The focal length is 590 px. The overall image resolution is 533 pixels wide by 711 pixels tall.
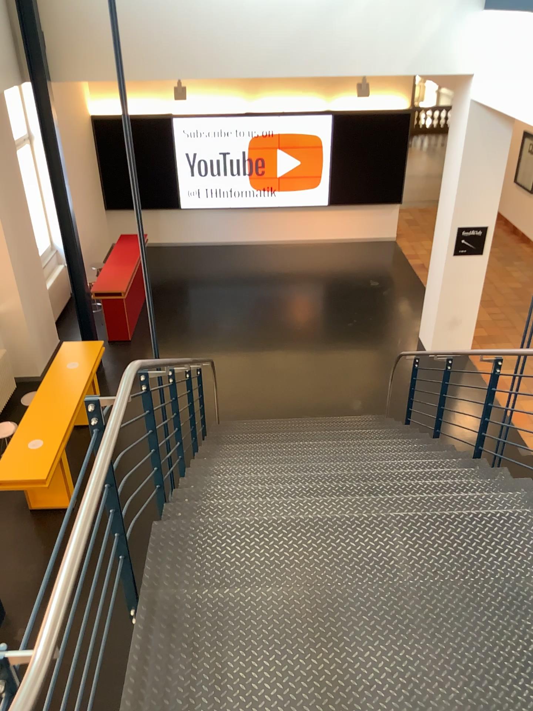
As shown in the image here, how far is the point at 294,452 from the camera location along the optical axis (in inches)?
173

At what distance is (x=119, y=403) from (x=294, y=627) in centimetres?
117

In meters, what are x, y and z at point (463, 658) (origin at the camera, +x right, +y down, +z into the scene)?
(0.75, 1.17, 2.21)

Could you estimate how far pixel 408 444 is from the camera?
4.86m

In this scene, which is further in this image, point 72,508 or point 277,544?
point 277,544

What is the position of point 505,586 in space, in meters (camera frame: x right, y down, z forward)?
(1.01, 1.00, 2.48)

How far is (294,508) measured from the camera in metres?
3.01

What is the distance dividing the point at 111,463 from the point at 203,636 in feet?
2.50

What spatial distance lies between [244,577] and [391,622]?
0.63m

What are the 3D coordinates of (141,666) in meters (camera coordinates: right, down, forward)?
(-0.46, 1.19, 2.19)

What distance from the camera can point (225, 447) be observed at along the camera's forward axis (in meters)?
4.55

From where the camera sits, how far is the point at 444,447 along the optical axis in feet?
15.8

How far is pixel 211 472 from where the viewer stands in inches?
148

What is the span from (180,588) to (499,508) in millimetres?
1582

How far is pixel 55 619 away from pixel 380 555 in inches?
66.0

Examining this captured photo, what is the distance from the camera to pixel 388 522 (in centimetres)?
286

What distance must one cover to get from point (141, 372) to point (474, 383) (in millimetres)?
3055

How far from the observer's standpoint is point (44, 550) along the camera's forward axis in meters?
1.69

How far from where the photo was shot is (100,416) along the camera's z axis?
74.1 inches
